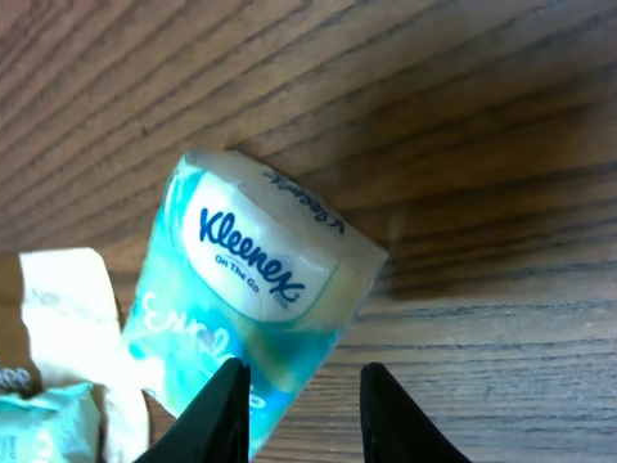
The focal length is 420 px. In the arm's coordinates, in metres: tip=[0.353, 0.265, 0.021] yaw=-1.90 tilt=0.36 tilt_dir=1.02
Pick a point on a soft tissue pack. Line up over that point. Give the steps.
Soft tissue pack: pixel (261, 268)
Spot straight below the gripper: (324, 366)
Error right in the picture ≈ -0.014 m
Error up in the picture ≈ 0.025 m
Picture right, in the arm's axes = (cos(yaw), sin(yaw)) = (cos(-1.90), sin(-1.90)) = (-0.323, -0.946)
Picture up, in the arm's axes = (-sin(yaw), cos(yaw)) = (0.946, -0.323)
Move = error right * picture right + error up * picture up = -0.014 * (-0.323, -0.946) + 0.025 * (0.946, -0.323) = (0.028, 0.005) m
Target = tip + move = (0.353, 0.265) + (0.028, 0.005) = (0.381, 0.270) m
Length of the move = sqrt(0.028^2 + 0.005^2) = 0.028 m
Lined up before the move (within 0.02 m)? 0.028 >= 0.02, so no
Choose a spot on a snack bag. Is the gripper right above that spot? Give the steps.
Snack bag: pixel (16, 327)
Spot straight below the gripper: (324, 366)
Error right in the picture ≈ -0.138 m
Error up in the picture ≈ -0.030 m (measured in the arm's xy plane; from this camera angle, the point appears above the landing spot)
Picture right, in the arm's axes = (cos(yaw), sin(yaw)) = (cos(-1.90), sin(-1.90)) = (-0.323, -0.946)
Picture up, in the arm's axes = (-sin(yaw), cos(yaw)) = (0.946, -0.323)
Move = error right * picture right + error up * picture up = -0.138 * (-0.323, -0.946) + (-0.030) * (0.946, -0.323) = (0.016, 0.140) m
Target = tip + move = (0.353, 0.265) + (0.016, 0.140) = (0.369, 0.405) m
Length of the move = sqrt(0.016^2 + 0.140^2) = 0.141 m
Lined up (within 0.02 m)? 0.141 >= 0.02, so no
